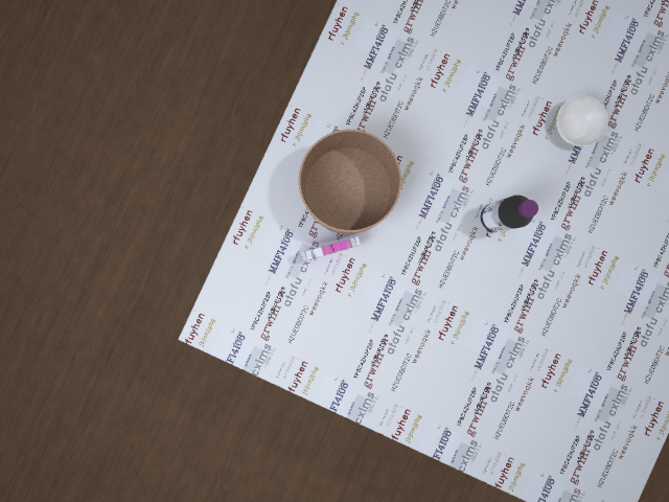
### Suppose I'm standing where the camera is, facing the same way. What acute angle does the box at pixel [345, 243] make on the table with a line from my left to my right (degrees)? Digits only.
16

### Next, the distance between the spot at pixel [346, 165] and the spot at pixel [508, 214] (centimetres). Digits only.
34

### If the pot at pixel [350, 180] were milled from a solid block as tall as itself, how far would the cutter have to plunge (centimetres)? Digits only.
12

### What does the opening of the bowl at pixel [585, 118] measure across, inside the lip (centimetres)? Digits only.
10

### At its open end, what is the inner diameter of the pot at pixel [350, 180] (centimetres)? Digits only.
18

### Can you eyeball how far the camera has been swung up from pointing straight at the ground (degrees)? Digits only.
1

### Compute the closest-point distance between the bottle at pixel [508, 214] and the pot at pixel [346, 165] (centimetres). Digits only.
19

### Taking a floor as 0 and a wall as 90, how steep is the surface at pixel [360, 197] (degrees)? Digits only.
0

